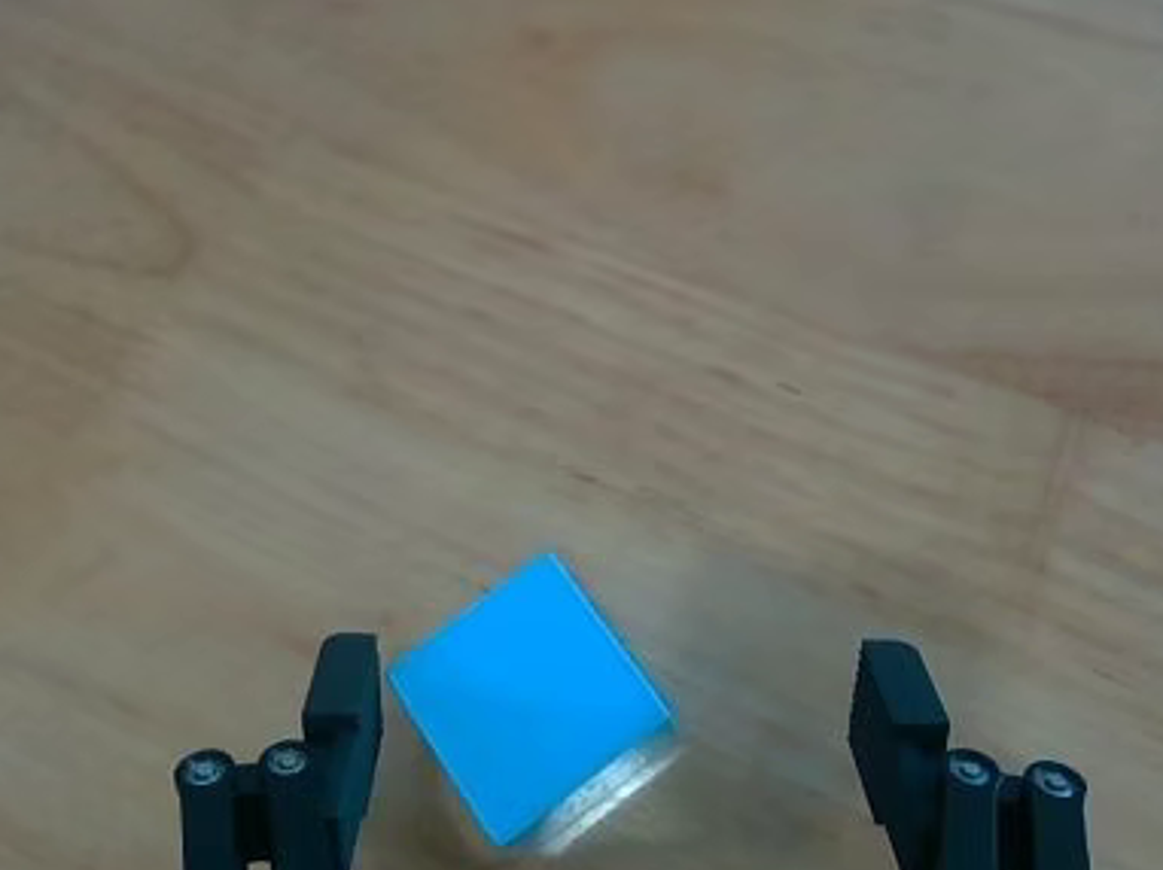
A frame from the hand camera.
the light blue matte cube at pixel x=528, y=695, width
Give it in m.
The width of the light blue matte cube at pixel x=528, y=695 is 0.030 m.

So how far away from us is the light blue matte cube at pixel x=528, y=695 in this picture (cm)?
Relative to the camera, the light blue matte cube at pixel x=528, y=695 sits at a depth of 17.0 cm.

